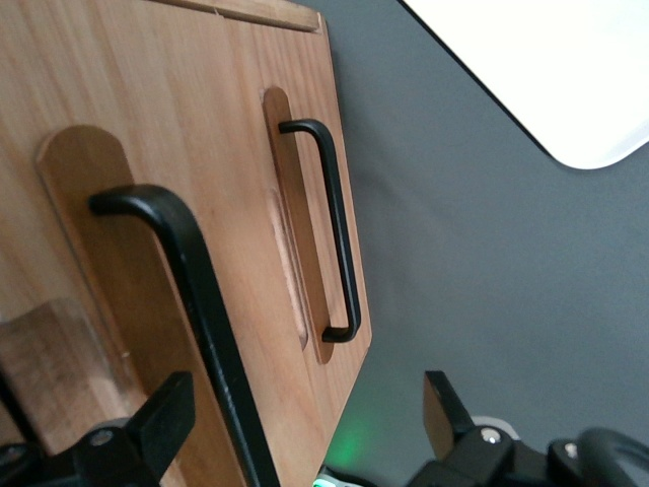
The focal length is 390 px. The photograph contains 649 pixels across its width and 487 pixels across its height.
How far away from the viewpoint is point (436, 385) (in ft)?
0.408

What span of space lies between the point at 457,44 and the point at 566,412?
1.246 feet

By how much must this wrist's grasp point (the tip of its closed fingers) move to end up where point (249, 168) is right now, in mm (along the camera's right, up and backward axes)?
(-34, 95, -61)

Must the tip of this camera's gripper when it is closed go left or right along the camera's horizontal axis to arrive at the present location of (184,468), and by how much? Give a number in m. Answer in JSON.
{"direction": "left", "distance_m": 0.050}

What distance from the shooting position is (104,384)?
129 millimetres

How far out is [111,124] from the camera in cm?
13.3

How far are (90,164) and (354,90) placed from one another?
273 millimetres

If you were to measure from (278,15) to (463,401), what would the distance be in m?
0.428

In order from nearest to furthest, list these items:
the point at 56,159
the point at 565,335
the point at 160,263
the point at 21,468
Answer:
1. the point at 21,468
2. the point at 56,159
3. the point at 160,263
4. the point at 565,335

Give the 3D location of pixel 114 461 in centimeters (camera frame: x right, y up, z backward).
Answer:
(-4.9, -4.9, -8.8)

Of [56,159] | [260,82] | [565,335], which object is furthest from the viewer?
[565,335]

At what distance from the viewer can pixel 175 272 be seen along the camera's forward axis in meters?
0.121

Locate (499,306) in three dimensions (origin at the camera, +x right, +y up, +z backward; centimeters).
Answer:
(16.9, -6.2, -38.6)

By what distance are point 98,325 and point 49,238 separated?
0.106ft

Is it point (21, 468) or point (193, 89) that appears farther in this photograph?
point (193, 89)

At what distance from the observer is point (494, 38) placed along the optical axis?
0.969 ft

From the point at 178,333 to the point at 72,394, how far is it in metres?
0.039

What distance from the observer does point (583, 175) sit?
0.314m

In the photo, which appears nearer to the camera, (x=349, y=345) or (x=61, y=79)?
(x=61, y=79)

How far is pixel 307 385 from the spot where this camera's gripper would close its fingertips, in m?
0.134

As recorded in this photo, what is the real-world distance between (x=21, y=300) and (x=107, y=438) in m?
0.045

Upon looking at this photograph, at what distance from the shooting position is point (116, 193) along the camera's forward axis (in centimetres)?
12.0

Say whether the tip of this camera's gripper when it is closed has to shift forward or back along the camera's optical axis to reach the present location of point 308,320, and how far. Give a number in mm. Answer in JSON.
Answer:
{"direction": "forward", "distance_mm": 130}

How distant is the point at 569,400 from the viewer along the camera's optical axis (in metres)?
0.400

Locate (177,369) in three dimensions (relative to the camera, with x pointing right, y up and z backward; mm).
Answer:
(-59, -49, -152)

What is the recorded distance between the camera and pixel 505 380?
41.8 centimetres

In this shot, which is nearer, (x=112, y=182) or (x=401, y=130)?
(x=112, y=182)
